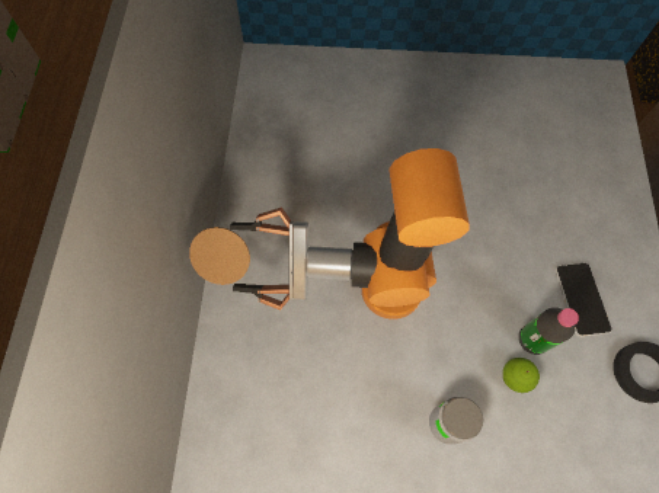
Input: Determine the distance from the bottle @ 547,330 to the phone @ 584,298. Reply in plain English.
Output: The bottle @ 547,330 and the phone @ 584,298 sit about 7.9 inches from each other.
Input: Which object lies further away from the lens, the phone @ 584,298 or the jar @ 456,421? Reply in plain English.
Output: Of the phone @ 584,298 and the jar @ 456,421, the more distant from the viewpoint is the phone.
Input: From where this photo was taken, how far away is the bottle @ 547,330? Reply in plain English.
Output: The camera sees the bottle @ 547,330 at a depth of 38.1 inches.
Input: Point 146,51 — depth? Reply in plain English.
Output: Looking through the camera, point 146,51 is about 27.6 inches away.
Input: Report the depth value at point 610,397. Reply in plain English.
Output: The distance between the lens and point 610,397 is 41.1 inches.
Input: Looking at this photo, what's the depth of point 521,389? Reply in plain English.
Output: Seen from the camera, point 521,389 lies at a depth of 39.4 inches.
